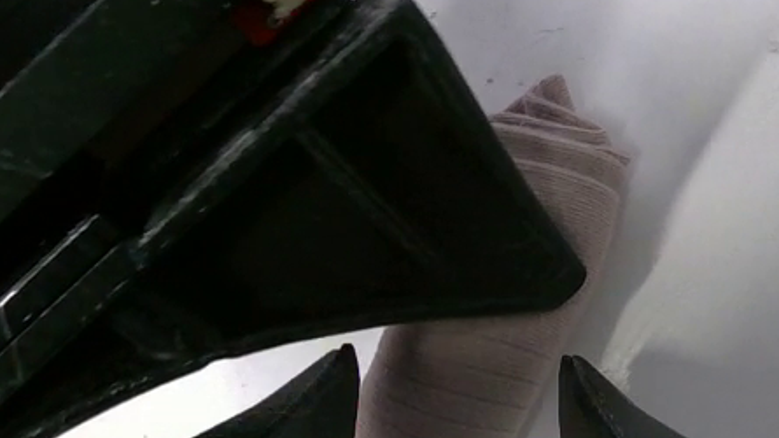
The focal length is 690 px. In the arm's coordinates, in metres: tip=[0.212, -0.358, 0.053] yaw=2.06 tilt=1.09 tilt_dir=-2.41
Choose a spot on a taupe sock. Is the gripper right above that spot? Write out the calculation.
Taupe sock: pixel (454, 388)
Spot straight below the gripper: (460, 368)
Gap right in the image ≈ -0.001 m
Gap up in the image ≈ -0.004 m
Image right, in the arm's axes = (cos(yaw), sin(yaw)) = (cos(2.06), sin(2.06)) = (-0.470, 0.883)
Image up, in the arm's axes = (-sin(yaw), cos(yaw)) = (-0.883, -0.470)
Move = gap right * image right + gap up * image up = -0.001 * (-0.470, 0.883) + (-0.004) * (-0.883, -0.470) = (0.004, 0.001) m
Target = tip + move = (0.212, -0.358) + (0.004, 0.001) = (0.216, -0.357) m
Length of the move = sqrt(0.004^2 + 0.001^2) = 0.004 m
Lined up (within 0.02 m)? 0.004 < 0.02, so yes
